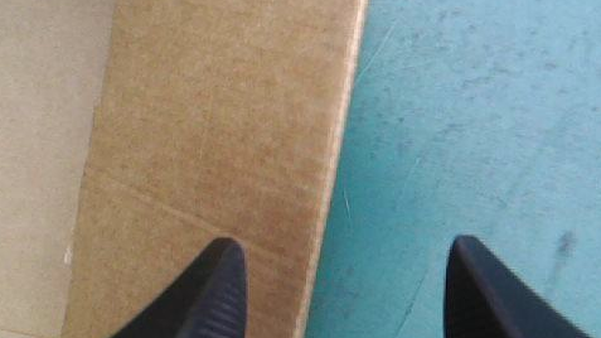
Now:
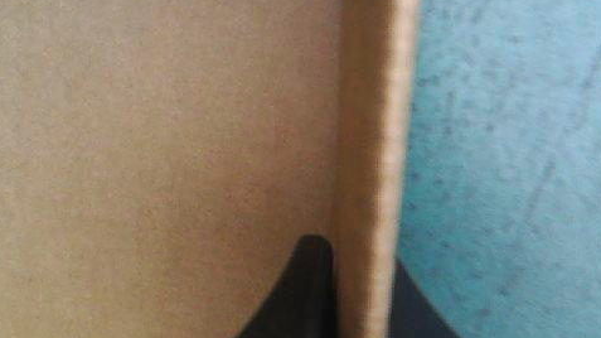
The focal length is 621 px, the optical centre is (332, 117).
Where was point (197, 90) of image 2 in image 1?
out of view
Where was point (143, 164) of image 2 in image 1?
out of view
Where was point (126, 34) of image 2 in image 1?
out of view
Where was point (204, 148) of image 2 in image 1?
out of view
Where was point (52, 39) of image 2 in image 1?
out of view
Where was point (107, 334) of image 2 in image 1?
out of view
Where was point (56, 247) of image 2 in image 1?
out of view
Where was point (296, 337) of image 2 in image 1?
on the gripper
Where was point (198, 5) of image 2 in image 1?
out of view
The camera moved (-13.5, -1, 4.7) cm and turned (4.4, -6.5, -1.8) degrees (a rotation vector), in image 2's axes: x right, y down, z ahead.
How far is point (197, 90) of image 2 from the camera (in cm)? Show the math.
In image 1: out of view, so can't triangulate
Depth ≈ 16.4 cm
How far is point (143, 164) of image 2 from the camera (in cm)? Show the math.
In image 1: out of view, so can't triangulate
Depth ≈ 16.9 cm
